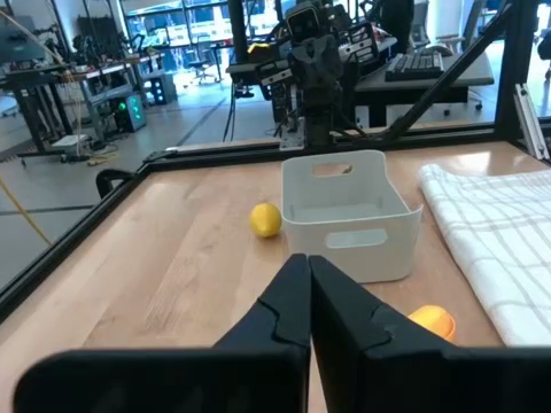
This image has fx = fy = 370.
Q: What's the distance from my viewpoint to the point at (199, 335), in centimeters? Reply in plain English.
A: The camera is 34.9cm from the point at (199, 335).
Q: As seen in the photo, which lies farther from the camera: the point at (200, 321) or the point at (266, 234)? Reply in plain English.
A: That's the point at (266, 234).
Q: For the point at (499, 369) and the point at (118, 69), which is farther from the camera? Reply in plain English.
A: The point at (118, 69) is the farther one.
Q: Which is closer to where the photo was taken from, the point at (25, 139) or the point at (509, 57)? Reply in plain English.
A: Going with the point at (509, 57).
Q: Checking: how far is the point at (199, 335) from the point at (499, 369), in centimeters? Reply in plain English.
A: Straight line: 34.4cm.
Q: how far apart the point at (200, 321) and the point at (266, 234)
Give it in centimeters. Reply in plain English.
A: Roughly 14.8cm in a straight line.
